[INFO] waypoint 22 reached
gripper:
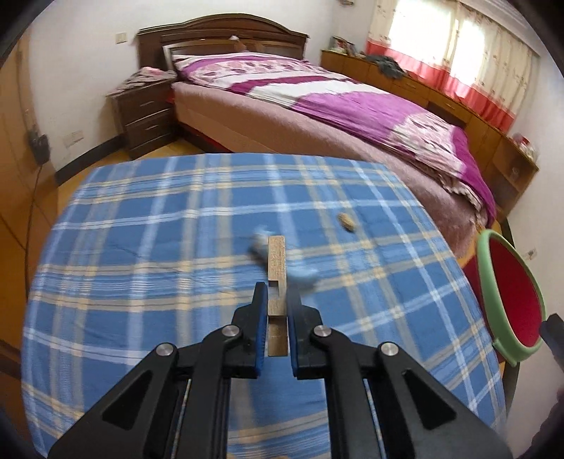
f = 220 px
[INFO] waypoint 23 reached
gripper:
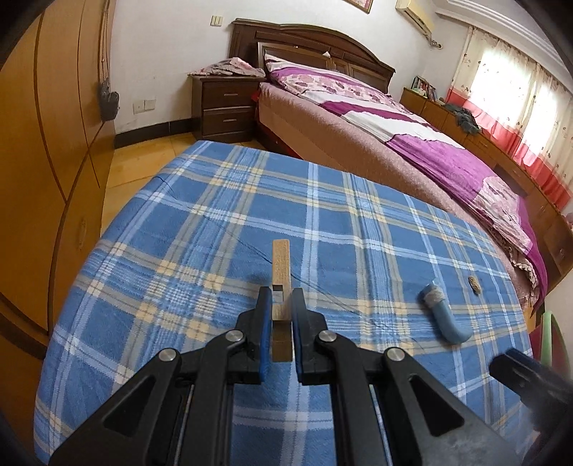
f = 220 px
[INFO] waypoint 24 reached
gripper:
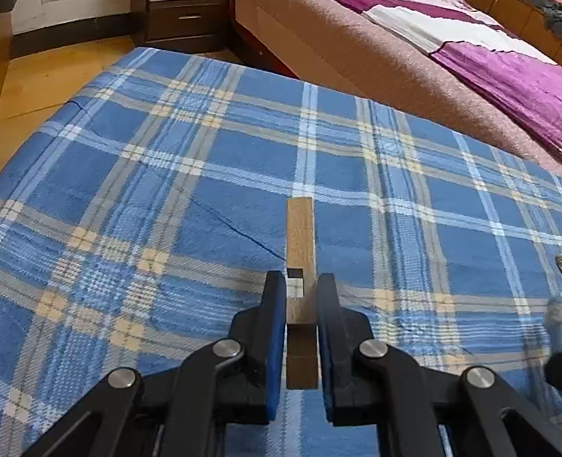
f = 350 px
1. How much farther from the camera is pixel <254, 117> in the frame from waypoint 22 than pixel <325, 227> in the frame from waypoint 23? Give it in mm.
646
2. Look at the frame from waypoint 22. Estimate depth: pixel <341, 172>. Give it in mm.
329
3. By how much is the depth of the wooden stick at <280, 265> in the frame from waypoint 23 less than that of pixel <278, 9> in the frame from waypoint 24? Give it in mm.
947
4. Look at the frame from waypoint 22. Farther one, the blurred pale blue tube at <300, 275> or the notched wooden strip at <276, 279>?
blurred pale blue tube
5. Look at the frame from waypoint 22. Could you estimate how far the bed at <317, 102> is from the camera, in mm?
782
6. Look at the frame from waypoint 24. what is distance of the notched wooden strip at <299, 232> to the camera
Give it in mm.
137
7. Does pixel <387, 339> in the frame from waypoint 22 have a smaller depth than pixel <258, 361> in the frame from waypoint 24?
Nope
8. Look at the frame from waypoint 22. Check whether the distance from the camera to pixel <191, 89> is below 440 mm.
Nope
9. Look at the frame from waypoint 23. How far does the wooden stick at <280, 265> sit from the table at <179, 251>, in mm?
82
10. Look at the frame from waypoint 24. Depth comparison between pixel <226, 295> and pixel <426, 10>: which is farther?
pixel <426, 10>
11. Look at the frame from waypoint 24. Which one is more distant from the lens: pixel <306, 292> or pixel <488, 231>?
pixel <488, 231>
